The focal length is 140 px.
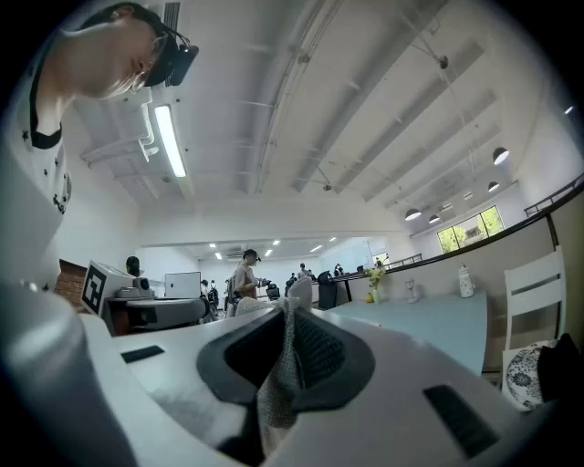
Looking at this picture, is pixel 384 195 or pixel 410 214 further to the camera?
pixel 384 195

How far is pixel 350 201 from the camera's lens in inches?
180.44

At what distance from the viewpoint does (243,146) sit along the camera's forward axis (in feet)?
6.913

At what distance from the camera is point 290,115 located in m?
1.921

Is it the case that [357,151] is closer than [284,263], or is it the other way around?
[357,151]

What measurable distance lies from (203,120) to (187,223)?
2.044 meters

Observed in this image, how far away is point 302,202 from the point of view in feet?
12.368

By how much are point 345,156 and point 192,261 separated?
6826mm

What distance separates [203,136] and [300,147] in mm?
1878

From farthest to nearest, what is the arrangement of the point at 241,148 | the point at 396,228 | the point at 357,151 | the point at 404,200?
the point at 396,228, the point at 404,200, the point at 357,151, the point at 241,148

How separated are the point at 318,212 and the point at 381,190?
260.9 cm

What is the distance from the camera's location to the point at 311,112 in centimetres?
192.7

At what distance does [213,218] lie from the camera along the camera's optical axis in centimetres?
280.6

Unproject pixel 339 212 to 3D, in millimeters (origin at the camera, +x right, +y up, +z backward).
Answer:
(1495, 766, -4175)

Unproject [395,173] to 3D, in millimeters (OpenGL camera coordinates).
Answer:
(3431, 2118, -3718)

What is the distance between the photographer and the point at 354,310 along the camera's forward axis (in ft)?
3.293

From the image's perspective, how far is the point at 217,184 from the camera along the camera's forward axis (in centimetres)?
291.3
